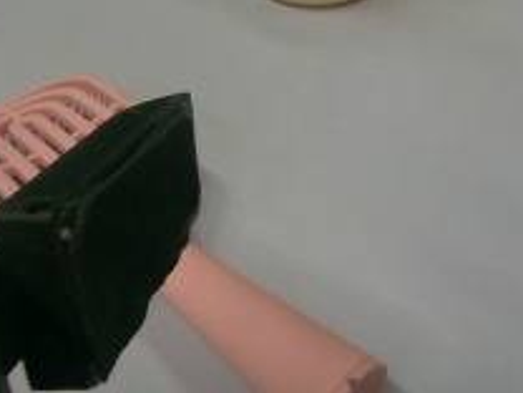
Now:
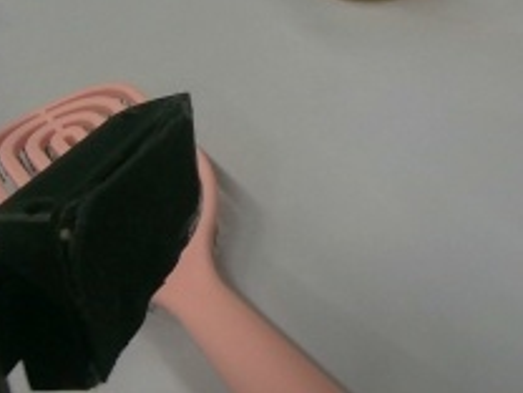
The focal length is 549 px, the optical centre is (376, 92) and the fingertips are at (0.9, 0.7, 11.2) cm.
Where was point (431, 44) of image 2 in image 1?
[386, 39]
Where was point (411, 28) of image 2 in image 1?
[368, 30]
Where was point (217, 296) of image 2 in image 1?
[198, 266]
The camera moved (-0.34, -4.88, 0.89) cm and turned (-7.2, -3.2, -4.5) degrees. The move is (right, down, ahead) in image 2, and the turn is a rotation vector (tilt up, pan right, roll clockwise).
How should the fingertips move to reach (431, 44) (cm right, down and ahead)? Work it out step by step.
Same point in image 1: (386, 39)
Lens distortion: small
Corrected for the turn = (386, 39) rotated by (7.2, 3.2, 4.5) degrees = (424, -30)
Shift in y = -30 - 44 = -74 px
Pixels from centre = -30 - 92 = -122 px
Depth = (focal length × move down - pixels from centre × move ahead) / shift = (549 × (-4.88) - (-122) × 0.89) / (-74) = (-2679.12 - (-108.58)) / (-74) = -2570.54 / (-74) = 34.7 cm
Right of the camera = (x - centre x) × depth / focal length = (431 - 376) × 34.7 / 549 = 3.5 cm
Down from the camera = (y - centre y) × depth / focal length = (44 - 92) × 34.7 / 549 = -3.0 cm
From the fingertips = (right, down, depth) - fingertips = (3.5, -3.0, 34.7) - (0.9, 0.7, 11.2) = (2.6, -3.7, 23.5) cm
Would closing now pinch that exact spot? no
